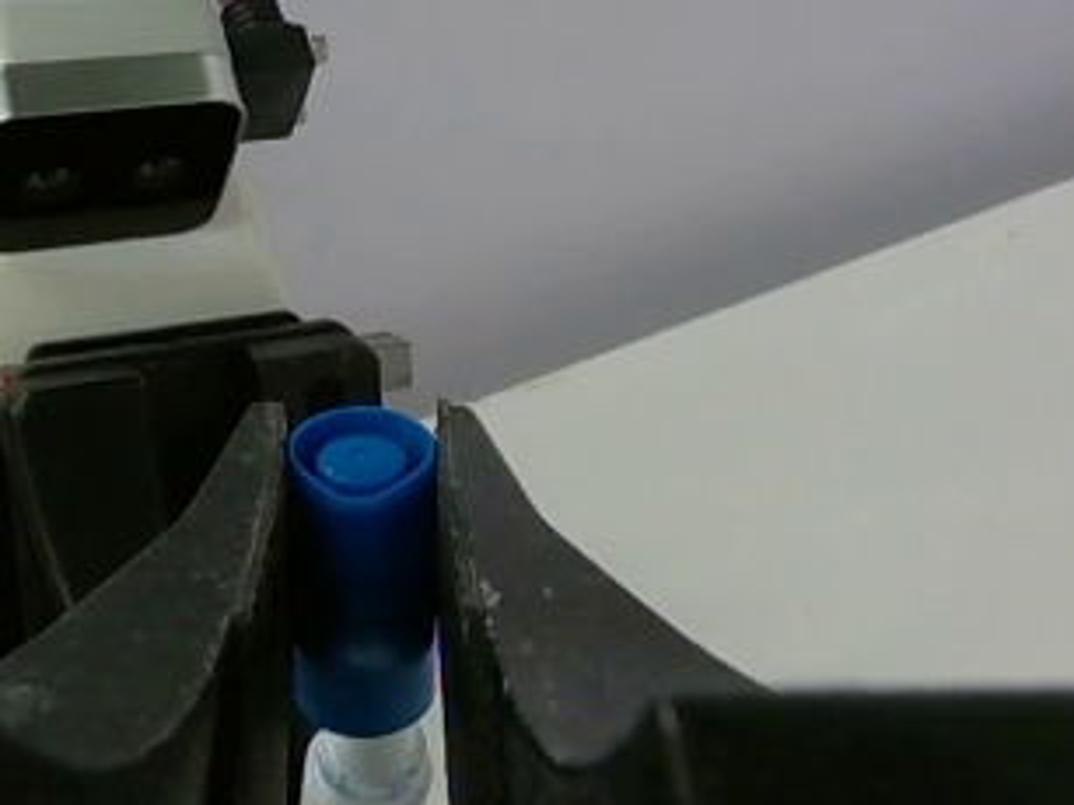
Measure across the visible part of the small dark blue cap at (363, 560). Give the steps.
True span ≈ 3.4 cm
Edge pixels: (363, 407), (363, 736)
Apparent span = 736 - 407 = 329 px
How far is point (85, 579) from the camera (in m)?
0.209
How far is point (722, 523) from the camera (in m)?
0.650
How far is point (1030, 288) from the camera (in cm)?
73.2
